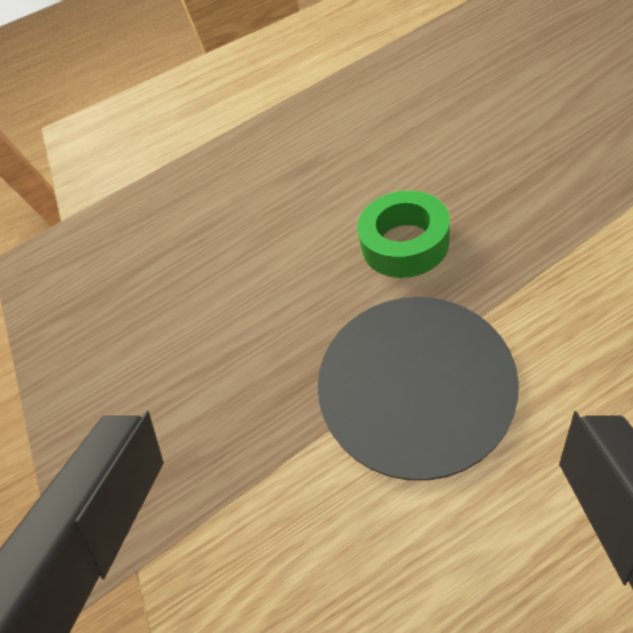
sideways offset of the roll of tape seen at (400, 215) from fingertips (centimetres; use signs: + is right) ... 3
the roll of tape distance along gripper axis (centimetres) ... 18
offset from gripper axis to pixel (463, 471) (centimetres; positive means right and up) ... (5, -7)
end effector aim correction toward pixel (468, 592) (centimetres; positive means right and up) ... (4, -9)
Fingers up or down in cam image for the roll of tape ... up
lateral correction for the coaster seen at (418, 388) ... right
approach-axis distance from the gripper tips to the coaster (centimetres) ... 8
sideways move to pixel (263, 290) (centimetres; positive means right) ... -6
